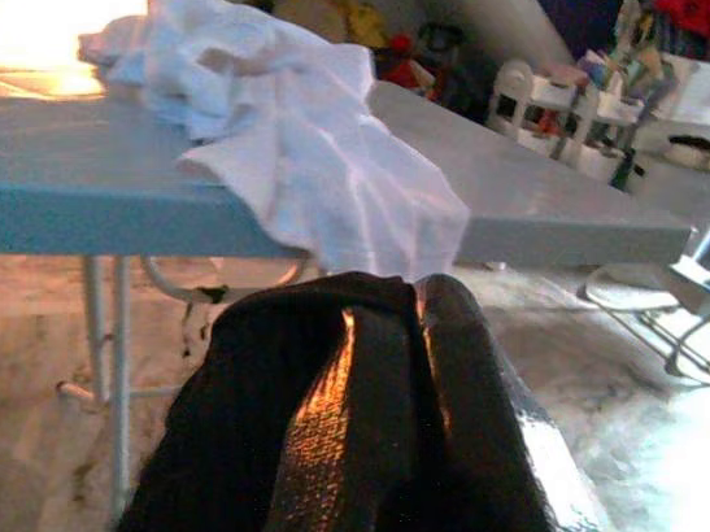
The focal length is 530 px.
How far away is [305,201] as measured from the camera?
305 mm

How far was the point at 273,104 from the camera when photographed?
33.8 centimetres

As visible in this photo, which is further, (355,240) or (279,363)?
(355,240)

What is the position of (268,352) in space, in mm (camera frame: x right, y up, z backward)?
(-15, -15, -92)

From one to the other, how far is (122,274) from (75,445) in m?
0.445

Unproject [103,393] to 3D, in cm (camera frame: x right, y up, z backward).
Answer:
(-43.3, -22.0, -90.0)

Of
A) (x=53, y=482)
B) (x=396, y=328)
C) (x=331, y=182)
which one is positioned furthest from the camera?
(x=53, y=482)

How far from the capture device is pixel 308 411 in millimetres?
67

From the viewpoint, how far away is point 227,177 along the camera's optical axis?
299 millimetres

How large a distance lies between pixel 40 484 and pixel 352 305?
1057mm

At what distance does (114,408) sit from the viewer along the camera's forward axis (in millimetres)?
770

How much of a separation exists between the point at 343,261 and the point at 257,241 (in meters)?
0.061

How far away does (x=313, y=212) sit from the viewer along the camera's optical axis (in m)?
0.307

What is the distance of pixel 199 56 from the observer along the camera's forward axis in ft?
1.243

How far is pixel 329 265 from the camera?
0.321 meters

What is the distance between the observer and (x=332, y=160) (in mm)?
302

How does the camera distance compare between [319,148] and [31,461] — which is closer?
[319,148]

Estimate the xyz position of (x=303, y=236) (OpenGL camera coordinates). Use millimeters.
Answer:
(-31, 18, -317)

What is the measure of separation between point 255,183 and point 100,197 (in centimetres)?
9.4

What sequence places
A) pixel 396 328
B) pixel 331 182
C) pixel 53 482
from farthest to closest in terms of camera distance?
pixel 53 482 → pixel 331 182 → pixel 396 328

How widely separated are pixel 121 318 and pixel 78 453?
376mm

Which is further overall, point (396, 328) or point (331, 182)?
point (331, 182)

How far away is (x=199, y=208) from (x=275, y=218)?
51mm
